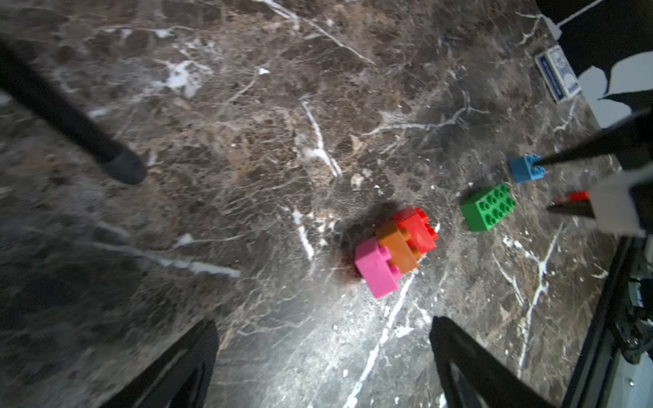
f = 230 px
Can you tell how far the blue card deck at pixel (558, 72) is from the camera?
From the viewpoint of this photo, the blue card deck at pixel (558, 72) is 16.1 inches away.
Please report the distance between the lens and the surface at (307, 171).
Relative to the camera, the surface at (307, 171) sits at a depth of 7.7 inches.
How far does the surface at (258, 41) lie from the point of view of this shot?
The distance from the camera to the surface at (258, 41) is 8.0 inches.
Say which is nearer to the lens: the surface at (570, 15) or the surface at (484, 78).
Comparing how far the surface at (570, 15) and the surface at (484, 78) are from the camera, the nearer is the surface at (484, 78).
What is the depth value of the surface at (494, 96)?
The distance between the lens and the surface at (494, 96) is 13.5 inches.
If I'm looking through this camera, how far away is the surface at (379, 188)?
The distance between the camera and the surface at (379, 188) comes out to 8.8 inches.
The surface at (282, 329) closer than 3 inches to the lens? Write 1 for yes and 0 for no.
0
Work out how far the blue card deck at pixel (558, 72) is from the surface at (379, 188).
The blue card deck at pixel (558, 72) and the surface at (379, 188) sit about 18.2 inches from each other.
